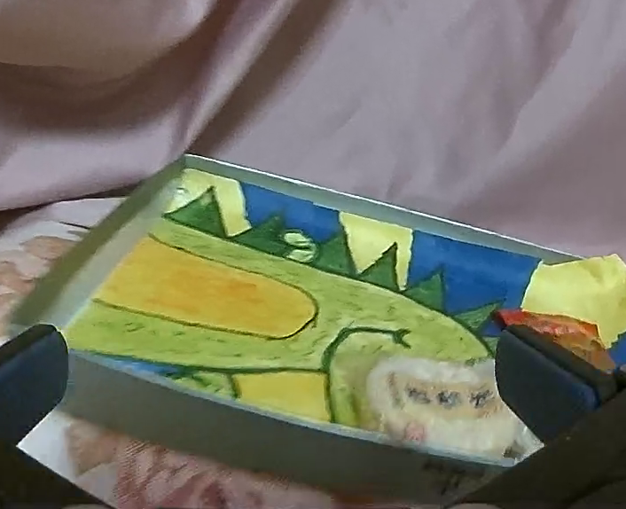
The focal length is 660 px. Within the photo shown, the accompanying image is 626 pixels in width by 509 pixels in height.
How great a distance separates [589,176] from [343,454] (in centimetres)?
39.2

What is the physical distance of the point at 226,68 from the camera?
0.441 meters

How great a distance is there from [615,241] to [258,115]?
1.139 ft

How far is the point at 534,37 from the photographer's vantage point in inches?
19.07

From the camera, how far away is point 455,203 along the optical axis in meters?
0.548

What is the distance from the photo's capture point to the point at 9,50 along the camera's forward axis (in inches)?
13.06

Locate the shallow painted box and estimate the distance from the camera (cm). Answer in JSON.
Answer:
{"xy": [185, 403], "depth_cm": 23.7}

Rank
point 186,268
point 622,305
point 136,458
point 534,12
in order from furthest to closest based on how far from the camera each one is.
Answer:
point 534,12 → point 622,305 → point 186,268 → point 136,458

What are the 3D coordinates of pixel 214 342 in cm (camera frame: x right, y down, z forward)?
(-4.9, 4.5, 32.8)

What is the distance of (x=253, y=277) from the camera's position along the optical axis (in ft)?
1.300

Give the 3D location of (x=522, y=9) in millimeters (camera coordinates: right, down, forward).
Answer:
(169, -191, 483)

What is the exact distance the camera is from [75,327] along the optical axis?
0.307 meters

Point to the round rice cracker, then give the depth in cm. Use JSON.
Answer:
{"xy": [429, 397], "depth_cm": 28.9}

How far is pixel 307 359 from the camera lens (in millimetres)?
329

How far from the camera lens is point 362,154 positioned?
0.544 meters

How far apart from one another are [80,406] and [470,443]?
0.521ft

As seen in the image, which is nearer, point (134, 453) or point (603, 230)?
point (134, 453)

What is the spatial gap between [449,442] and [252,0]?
30.7cm

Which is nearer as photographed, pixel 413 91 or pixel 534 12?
pixel 534 12
